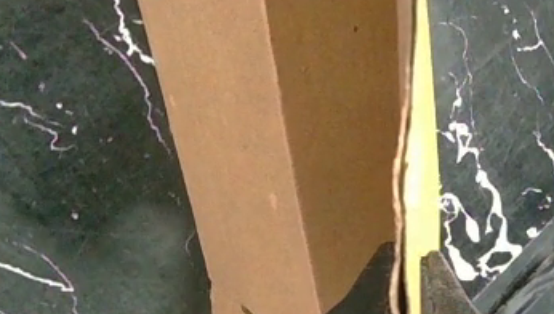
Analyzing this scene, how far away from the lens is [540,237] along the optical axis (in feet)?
1.16

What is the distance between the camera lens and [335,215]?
189 mm

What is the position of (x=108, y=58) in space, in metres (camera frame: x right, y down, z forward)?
(-0.054, -0.032, 0.244)

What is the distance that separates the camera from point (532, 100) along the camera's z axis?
0.33m

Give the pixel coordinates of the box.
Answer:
[285,28]

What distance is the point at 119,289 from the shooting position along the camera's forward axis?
264 millimetres

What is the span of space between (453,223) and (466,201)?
1.3cm

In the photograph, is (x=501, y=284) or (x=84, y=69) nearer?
(x=84, y=69)

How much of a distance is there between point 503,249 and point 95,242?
0.20 meters

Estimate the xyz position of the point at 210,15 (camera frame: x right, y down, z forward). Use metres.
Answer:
(-0.017, -0.039, 0.200)

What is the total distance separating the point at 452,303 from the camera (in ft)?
0.34

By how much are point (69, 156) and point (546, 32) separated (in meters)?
0.22

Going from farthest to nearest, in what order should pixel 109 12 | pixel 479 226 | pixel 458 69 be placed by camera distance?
pixel 479 226 > pixel 458 69 > pixel 109 12

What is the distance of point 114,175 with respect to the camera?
25.4 cm

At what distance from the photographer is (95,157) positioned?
250 millimetres

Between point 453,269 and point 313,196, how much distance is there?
0.17 metres

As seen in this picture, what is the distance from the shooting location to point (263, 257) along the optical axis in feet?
0.73
